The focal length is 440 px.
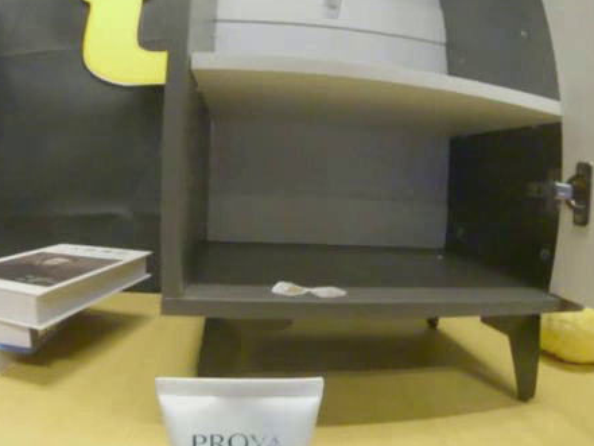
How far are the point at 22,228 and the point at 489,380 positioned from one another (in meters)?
0.903

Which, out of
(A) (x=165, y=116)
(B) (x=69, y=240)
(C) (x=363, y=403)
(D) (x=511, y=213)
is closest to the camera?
(A) (x=165, y=116)

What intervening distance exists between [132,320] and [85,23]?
28.37 inches

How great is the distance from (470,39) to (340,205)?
0.350 meters

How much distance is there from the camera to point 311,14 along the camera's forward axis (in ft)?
1.951

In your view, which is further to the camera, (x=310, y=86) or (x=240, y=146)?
(x=240, y=146)

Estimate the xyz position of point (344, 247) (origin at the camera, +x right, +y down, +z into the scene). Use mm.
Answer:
(66, 37, 591)

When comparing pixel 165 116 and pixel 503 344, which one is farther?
pixel 503 344

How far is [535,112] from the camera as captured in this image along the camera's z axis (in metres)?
0.363

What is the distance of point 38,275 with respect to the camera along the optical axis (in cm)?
43.4

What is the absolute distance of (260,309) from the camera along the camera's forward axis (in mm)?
323

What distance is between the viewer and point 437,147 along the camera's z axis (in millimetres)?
623

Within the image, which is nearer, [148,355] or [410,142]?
[148,355]

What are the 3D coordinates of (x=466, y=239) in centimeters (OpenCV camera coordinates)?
(23.9, 2.1, 57.1)

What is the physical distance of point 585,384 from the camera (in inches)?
16.96

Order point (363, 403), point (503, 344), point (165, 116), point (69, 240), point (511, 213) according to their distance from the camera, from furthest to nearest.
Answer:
point (69, 240) > point (503, 344) > point (511, 213) > point (363, 403) > point (165, 116)

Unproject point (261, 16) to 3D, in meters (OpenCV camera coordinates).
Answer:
(-0.041, -0.356, 0.584)

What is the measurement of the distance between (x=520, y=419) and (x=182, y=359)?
1.355 ft

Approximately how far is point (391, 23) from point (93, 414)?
72.7 cm

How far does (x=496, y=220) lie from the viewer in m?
0.499

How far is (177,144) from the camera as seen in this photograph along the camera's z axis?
0.325m

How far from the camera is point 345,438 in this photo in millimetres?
334

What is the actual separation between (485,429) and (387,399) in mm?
112
